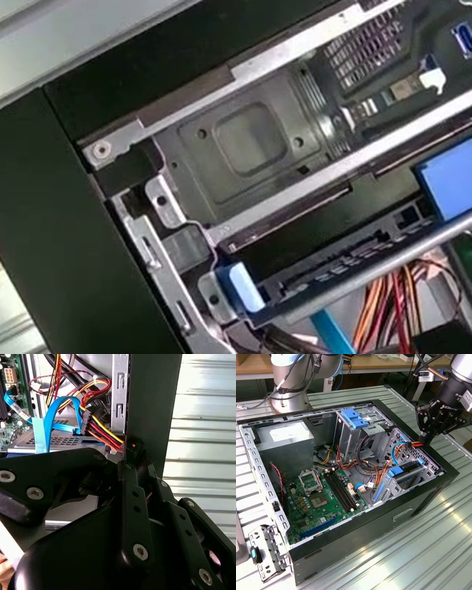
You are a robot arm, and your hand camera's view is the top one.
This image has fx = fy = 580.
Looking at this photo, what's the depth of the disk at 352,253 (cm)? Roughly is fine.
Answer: Its depth is about 19 centimetres.
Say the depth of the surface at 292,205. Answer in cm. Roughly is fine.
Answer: Somewhere near 20 centimetres.
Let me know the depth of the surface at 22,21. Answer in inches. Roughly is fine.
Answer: It's roughly 13 inches from the lens.
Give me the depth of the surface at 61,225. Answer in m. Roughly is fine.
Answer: About 0.17 metres from the camera.
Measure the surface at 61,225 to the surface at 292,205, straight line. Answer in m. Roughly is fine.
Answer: They're about 0.08 metres apart.
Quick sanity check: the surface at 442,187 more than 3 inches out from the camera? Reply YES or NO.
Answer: YES.
